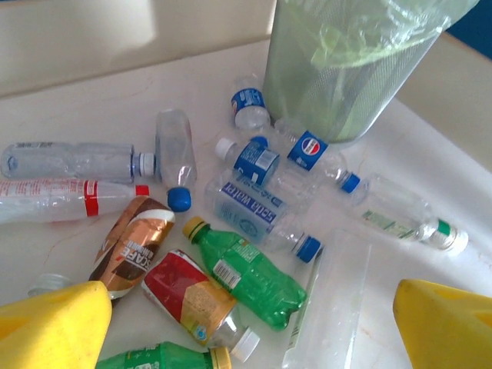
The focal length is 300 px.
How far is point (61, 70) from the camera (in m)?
0.537
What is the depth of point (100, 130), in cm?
48.0
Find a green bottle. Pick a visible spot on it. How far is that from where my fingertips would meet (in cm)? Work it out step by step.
Where the fingertips would meet: pixel (251, 296), depth: about 9.4 cm
Green bottle: pixel (250, 272), depth: about 32.3 cm
Ahead = object depth - fingertip depth = 32.3 - 9.4 = 22.9 cm
Right of the fingertips: about 0.2 cm
Down from the fingertips: about 6.0 cm
Distance = sqrt(ahead^2 + right^2 + down^2) = sqrt(22.9^2 + 0.2^2 + 6.0^2) = 23.7 cm
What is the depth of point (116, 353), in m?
0.309
